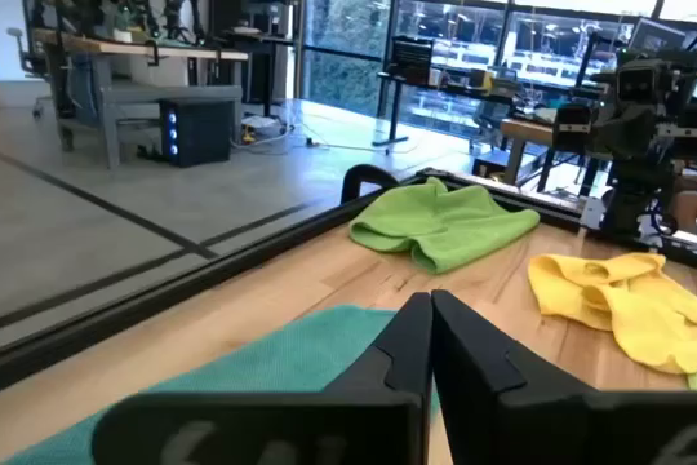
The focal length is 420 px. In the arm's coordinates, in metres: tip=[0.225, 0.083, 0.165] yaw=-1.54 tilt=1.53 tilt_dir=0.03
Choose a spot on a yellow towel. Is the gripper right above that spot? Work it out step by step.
Yellow towel: pixel (679, 336)
Going straight down, the gripper lands: below the image
Gap right in the image ≈ 0.322 m
Gap up in the image ≈ 0.270 m
Image right, in the arm's axes = (cos(yaw), sin(yaw)) = (cos(-1.54), sin(-1.54)) = (0.031, -1.000)
Image up, in the arm's axes = (-sin(yaw), cos(yaw)) = (1.000, 0.031)
Move = gap right × image right + gap up × image up = 0.322 × (0.031, -1.000) + 0.270 × (1.000, 0.031) = (0.280, -0.314) m
New position = tip + move = (0.225, 0.083) + (0.280, -0.314) = (0.505, -0.231) m
Distance to move = √(0.280² + (-0.314)²) = 0.421 m
Lined up (within 0.02 m)? 0.421 ≥ 0.02, so no
